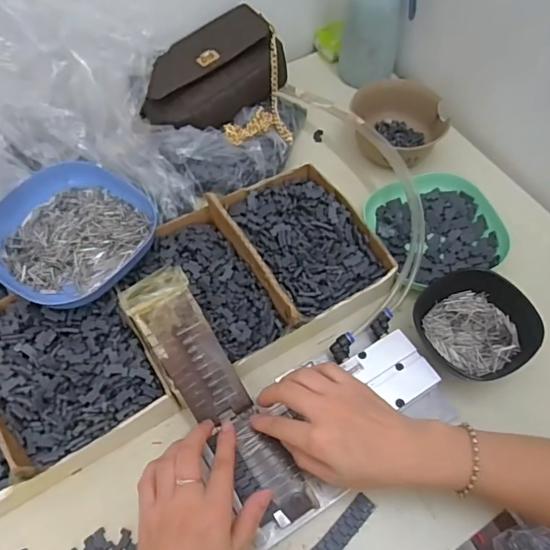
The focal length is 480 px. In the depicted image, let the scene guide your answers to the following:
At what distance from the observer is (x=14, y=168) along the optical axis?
500mm

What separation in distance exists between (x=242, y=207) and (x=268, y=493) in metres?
0.287

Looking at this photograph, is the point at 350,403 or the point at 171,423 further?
the point at 171,423

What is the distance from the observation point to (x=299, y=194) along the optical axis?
52.2cm

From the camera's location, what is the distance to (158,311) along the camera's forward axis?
0.398 metres

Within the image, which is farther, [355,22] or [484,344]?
[355,22]

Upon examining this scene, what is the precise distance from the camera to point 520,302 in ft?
1.414

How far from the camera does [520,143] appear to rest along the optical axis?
0.599 metres

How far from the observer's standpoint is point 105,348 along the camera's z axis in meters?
0.427

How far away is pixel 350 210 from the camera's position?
1.646 feet

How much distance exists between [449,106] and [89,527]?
2.155 ft

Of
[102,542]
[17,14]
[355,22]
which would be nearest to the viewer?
[102,542]

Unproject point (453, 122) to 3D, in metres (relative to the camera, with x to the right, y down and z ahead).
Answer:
(0.250, -0.204, 0.676)

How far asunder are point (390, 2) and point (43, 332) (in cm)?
51.9

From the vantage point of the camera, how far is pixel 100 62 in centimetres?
50.5

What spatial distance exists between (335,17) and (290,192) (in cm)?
31.5

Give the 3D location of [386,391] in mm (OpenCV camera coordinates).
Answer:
(99, 104, 400)

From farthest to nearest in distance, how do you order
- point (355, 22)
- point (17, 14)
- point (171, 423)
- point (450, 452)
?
point (355, 22), point (17, 14), point (171, 423), point (450, 452)

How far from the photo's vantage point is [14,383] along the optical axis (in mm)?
400

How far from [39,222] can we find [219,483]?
299 mm

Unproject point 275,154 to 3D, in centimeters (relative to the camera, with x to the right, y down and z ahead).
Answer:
(0.4, -12.8, 55.9)

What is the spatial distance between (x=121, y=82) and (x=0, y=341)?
0.273 metres

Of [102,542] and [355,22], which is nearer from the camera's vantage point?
[102,542]
